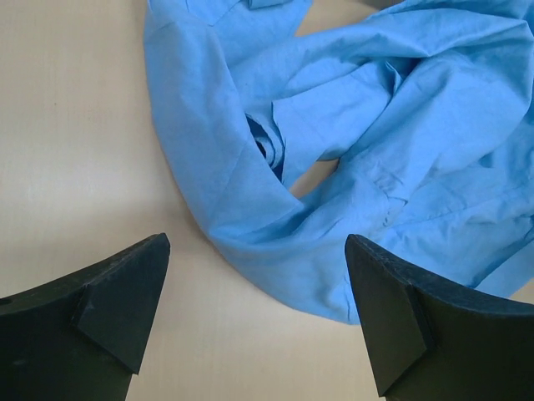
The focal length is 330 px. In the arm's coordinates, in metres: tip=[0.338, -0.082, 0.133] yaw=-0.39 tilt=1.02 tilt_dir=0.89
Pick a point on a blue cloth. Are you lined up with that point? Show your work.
Blue cloth: at (414, 93)
Where the gripper would land if lowered straight down: (206, 235)
Offset right in the image ≈ 0.184 m
Offset up in the image ≈ 0.121 m
Image right, in the arm's axes = (cos(yaw), sin(yaw)) = (cos(-0.39), sin(-0.39)) = (0.925, -0.380)
Image up, in the arm's axes = (-sin(yaw), cos(yaw)) = (0.380, 0.925)
Move = offset right × image right + offset up × image up = 0.184 × (0.925, -0.380) + 0.121 × (0.380, 0.925) = (0.216, 0.042) m
Target = tip + move = (0.338, -0.082) + (0.216, 0.042) = (0.554, -0.040) m
Length of the move = √(0.216² + 0.042²) = 0.220 m
Lined up (within 0.02 m)? 0.220 ≥ 0.02, so no
